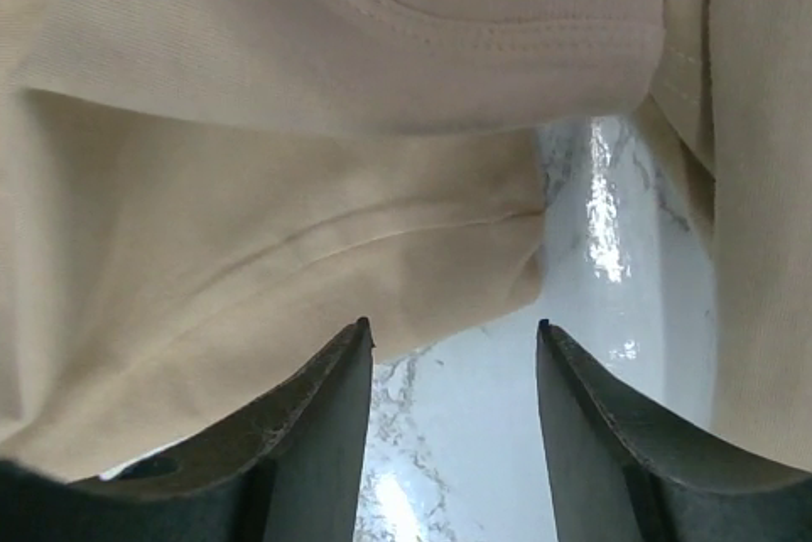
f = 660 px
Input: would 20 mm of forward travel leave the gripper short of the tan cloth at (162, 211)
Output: yes
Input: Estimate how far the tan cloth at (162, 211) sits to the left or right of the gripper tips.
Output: 76 mm left
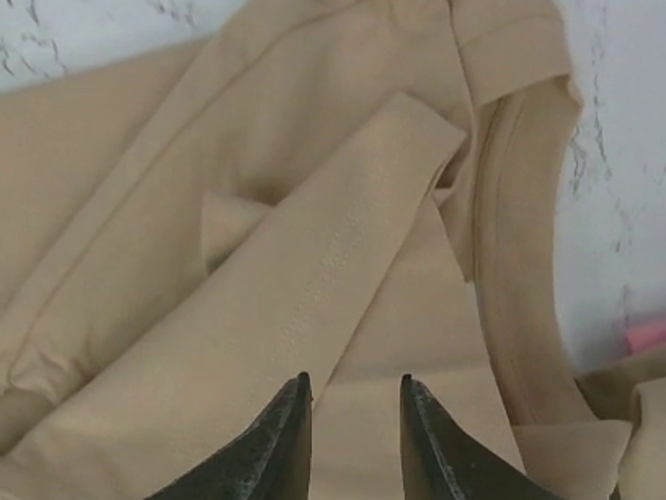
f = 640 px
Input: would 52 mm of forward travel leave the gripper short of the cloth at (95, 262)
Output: yes
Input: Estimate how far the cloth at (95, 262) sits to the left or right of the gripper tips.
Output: 100 mm left
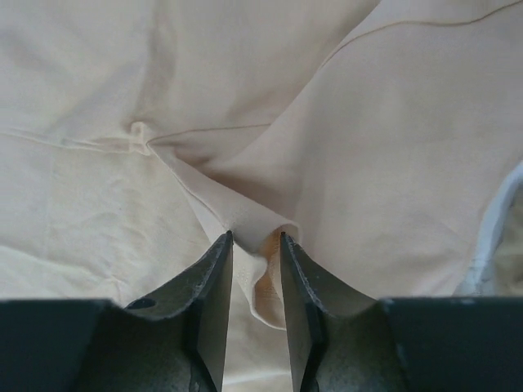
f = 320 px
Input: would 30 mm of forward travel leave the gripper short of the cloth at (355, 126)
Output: yes
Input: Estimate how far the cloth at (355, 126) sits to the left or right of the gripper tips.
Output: 58 mm right
